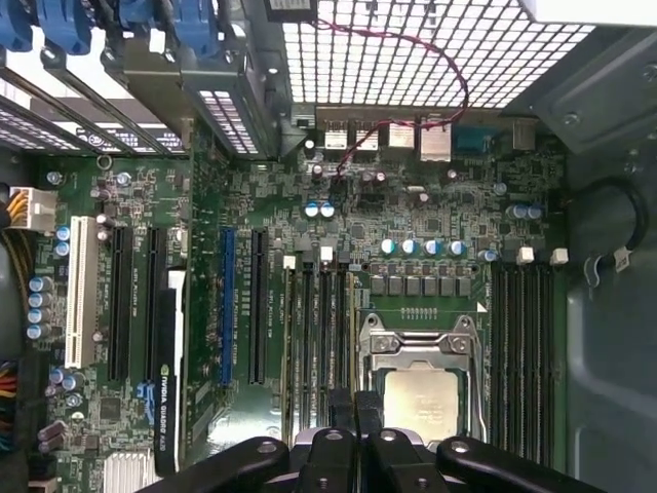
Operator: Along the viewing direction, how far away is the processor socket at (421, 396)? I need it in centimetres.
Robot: Approx. 23.5 centimetres
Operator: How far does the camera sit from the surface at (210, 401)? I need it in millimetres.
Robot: Approx. 208 millimetres
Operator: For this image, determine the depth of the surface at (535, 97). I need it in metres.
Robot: Approx. 0.196 metres
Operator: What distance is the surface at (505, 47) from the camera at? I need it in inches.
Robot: Approx. 6.1 inches
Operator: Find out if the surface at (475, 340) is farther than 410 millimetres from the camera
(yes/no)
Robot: No
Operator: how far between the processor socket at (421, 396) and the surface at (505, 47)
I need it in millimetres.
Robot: Approx. 182 millimetres
